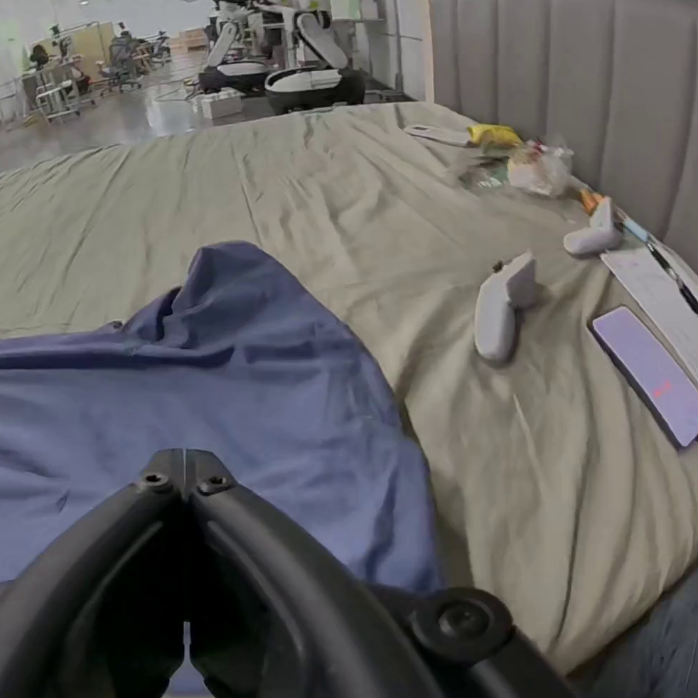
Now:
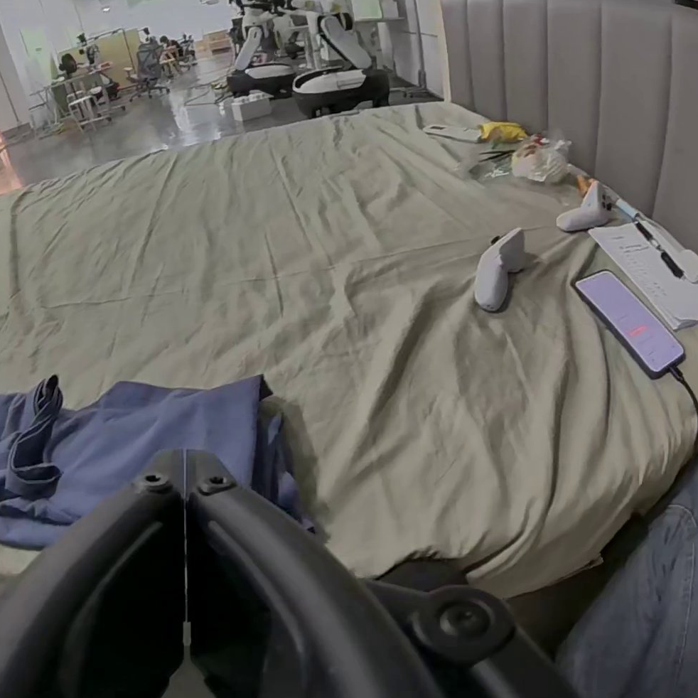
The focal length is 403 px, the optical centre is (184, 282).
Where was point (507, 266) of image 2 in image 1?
[514, 302]
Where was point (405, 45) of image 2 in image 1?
[383, 47]
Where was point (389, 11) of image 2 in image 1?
[368, 12]
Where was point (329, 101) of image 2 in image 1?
[302, 100]
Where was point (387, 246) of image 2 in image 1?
[363, 269]
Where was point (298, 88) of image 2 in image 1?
[270, 86]
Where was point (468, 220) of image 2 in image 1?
[460, 238]
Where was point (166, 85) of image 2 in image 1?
[138, 81]
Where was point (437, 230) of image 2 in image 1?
[425, 250]
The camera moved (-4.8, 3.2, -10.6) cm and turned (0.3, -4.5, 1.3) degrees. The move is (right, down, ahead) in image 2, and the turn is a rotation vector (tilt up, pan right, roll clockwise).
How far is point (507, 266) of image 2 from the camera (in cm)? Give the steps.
Match in image 1: (514, 302)
Lens distortion: too large to triangulate
Depth ≈ 37.6 cm
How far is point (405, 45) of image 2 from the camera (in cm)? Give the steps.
Match in image 1: (383, 47)
Lens distortion: too large to triangulate
Depth ≈ 300.7 cm
